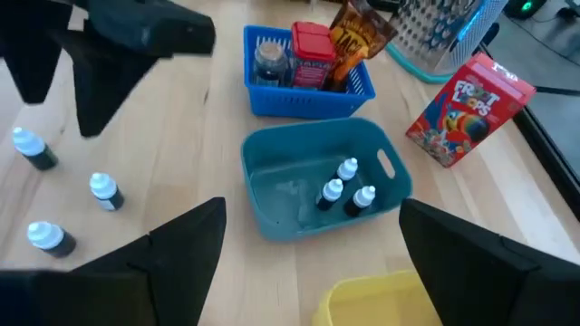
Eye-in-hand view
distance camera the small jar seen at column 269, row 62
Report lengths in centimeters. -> 34.3 cm
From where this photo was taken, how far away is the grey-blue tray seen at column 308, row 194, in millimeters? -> 318 mm
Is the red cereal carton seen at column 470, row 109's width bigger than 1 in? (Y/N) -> Y
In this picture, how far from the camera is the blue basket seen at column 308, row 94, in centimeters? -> 32.7 cm
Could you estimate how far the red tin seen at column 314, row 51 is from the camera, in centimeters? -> 31.9 cm
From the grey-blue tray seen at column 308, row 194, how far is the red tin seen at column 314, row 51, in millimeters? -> 155 mm
